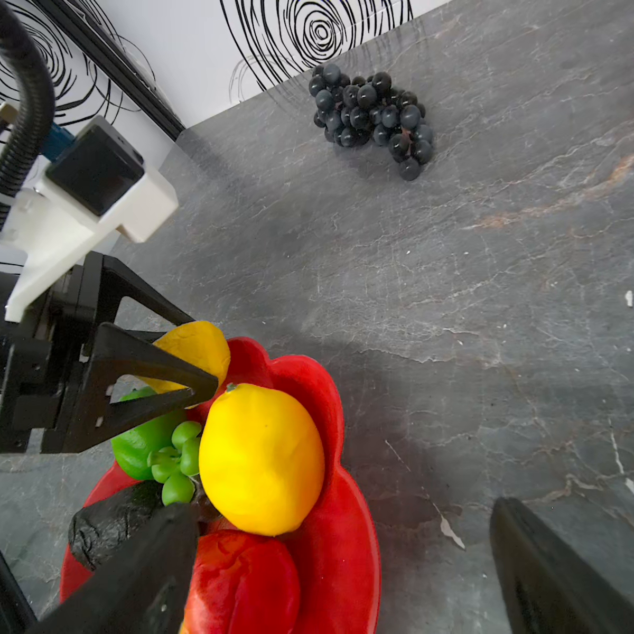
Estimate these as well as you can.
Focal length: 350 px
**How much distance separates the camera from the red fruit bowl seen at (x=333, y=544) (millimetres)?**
206 mm

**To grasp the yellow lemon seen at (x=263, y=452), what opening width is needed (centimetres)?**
7.1 cm

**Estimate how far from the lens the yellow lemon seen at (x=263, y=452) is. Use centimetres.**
18.6 cm

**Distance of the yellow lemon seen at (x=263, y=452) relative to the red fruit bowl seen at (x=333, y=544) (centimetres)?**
7.2 cm

